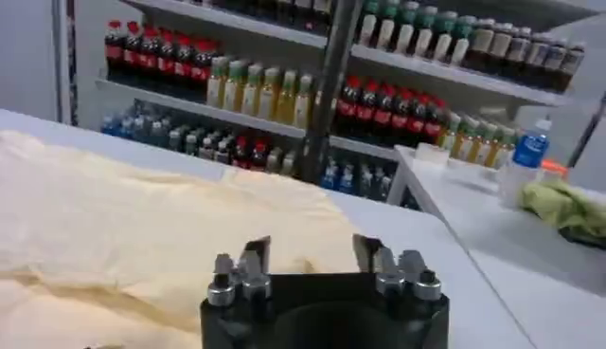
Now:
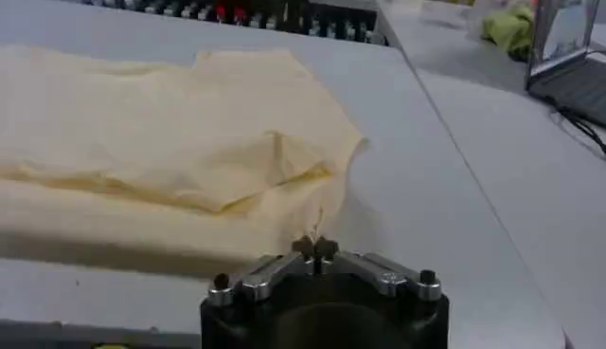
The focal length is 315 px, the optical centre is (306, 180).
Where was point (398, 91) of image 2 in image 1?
[457, 285]
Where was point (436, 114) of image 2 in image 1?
[520, 332]
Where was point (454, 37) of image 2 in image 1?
[490, 204]
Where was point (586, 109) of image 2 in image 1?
out of view
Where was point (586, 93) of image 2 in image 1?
out of view
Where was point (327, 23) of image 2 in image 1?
[344, 164]
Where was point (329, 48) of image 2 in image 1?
[361, 211]
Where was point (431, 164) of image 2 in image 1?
out of view
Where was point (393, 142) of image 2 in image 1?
out of view
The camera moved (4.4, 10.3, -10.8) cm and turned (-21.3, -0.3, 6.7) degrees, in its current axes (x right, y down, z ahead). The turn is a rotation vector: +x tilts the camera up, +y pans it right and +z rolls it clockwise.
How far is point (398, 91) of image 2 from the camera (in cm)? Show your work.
Same point in image 1: (457, 285)
Lens distortion: small
With the camera's turn undone = (457, 285) rotated by (21.3, 0.3, -6.7) degrees = (457, 147)
Shift in x = 457 - 398 = 59 px
Pixels from centre = 457 - 306 = 151 px
Depth = (focal length · move right - pixels from centre · move ahead) / shift = (315 · 4.4 - 151 · (-10.8)) / 59 = (1386 - (-1630.8)) / 59 = 3016.8 / 59 = 51.1 cm
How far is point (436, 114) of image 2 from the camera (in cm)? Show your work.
Same point in image 1: (520, 332)
Lens distortion: small
With the camera's turn undone = (520, 332) rotated by (21.3, 0.3, -6.7) degrees = (513, 182)
Shift in x = 513 - 436 = 77 px
Pixels from centre = 513 - 306 = 207 px
Depth = (focal length · move right - pixels from centre · move ahead) / shift = (315 · 4.4 - 207 · (-10.8)) / 77 = (1386 - (-2235.6)) / 77 = 3621.6 / 77 = 47.0 cm
